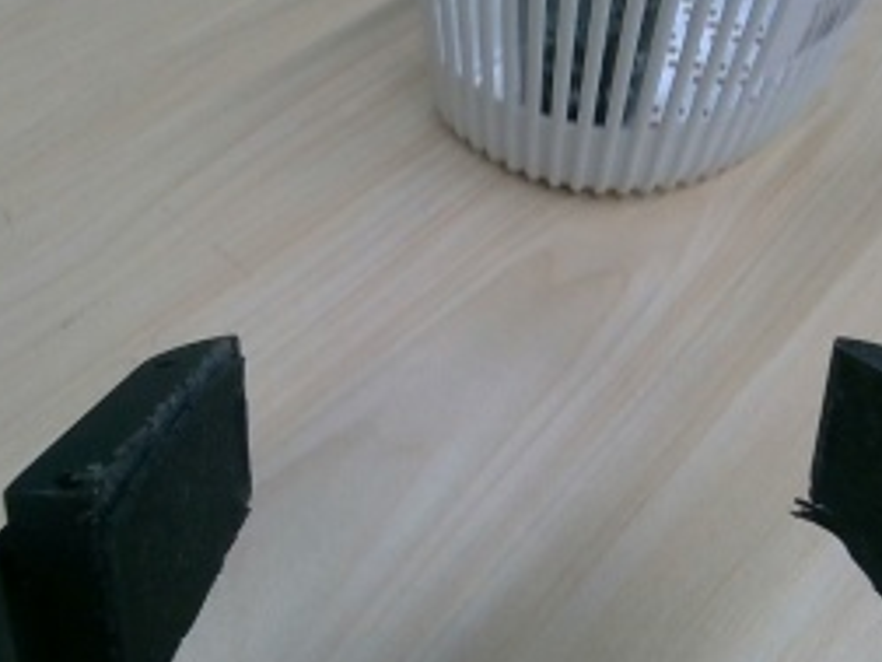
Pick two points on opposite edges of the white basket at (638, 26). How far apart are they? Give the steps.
Real size ~ 11.8 cm
Opposite edges: (432, 50), (834, 50)
Size in pixels = 834 - 432 = 402 px
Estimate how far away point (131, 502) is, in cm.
6.8
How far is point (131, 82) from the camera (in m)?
0.283
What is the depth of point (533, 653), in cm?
17.0
